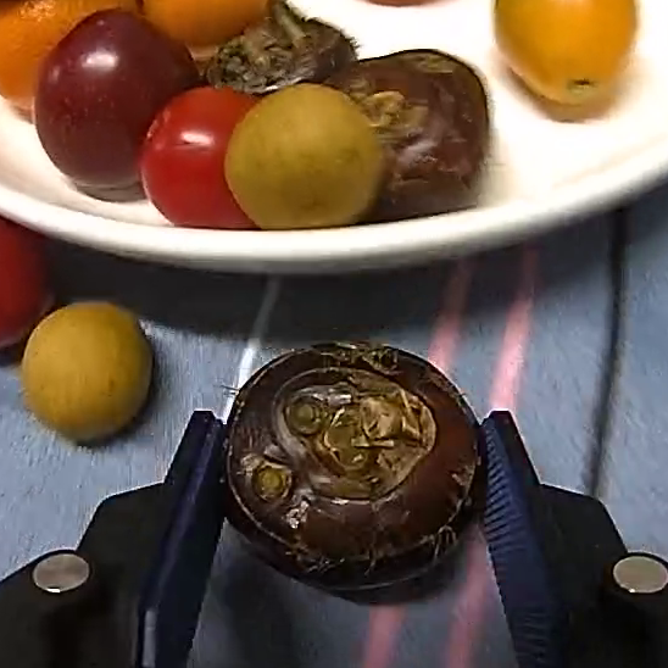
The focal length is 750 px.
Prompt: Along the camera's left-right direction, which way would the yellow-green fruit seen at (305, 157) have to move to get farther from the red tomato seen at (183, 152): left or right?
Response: right

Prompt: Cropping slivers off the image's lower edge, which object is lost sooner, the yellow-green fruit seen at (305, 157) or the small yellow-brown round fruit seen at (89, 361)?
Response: the small yellow-brown round fruit

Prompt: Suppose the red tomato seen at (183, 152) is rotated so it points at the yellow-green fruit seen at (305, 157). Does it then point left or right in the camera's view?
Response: right

